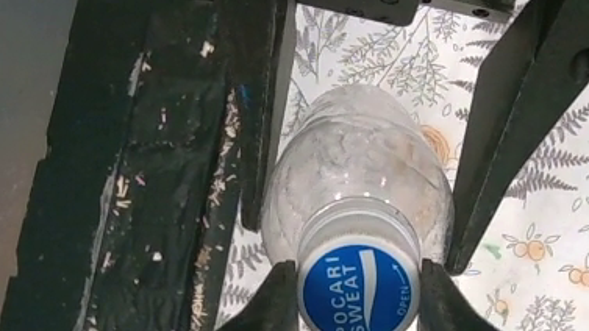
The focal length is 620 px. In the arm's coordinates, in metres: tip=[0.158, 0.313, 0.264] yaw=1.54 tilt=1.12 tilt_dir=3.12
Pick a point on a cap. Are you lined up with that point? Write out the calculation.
Cap: pixel (360, 252)
Going straight down, the gripper lands at: (363, 276)
Gap right in the picture ≈ 0.000 m
Gap up in the picture ≈ 0.004 m
Picture right, in the arm's axes = (cos(yaw), sin(yaw)) = (cos(1.54), sin(1.54)) = (0.031, 1.000)
Picture up, in the arm's axes = (-sin(yaw), cos(yaw)) = (-1.000, 0.031)
Move = gap right · picture right + gap up · picture up = 0.000 · (0.031, 1.000) + 0.004 · (-1.000, 0.031) = (-0.004, 0.000) m
Goal = tip + move = (0.158, 0.313) + (-0.004, 0.000) = (0.154, 0.313) m
Distance to move = √((-0.004)² + 0.000²) = 0.004 m
Lined up (within 0.02 m)? 0.004 < 0.02, so yes
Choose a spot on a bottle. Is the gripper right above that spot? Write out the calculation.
Bottle: pixel (356, 209)
Going straight down, the gripper lands at: (363, 276)
Gap right in the picture ≈ -0.002 m
Gap up in the picture ≈ 0.017 m
Picture right, in the arm's axes = (cos(yaw), sin(yaw)) = (cos(1.54), sin(1.54)) = (0.031, 1.000)
Picture up, in the arm's axes = (-sin(yaw), cos(yaw)) = (-1.000, 0.031)
Move = gap right · picture right + gap up · picture up = -0.002 · (0.031, 1.000) + 0.017 · (-1.000, 0.031) = (-0.017, -0.001) m
Goal = tip + move = (0.158, 0.313) + (-0.017, -0.001) = (0.141, 0.312) m
Distance to move = √((-0.017)² + (-0.001)²) = 0.017 m
Lined up (within 0.02 m)? 0.017 < 0.02, so yes
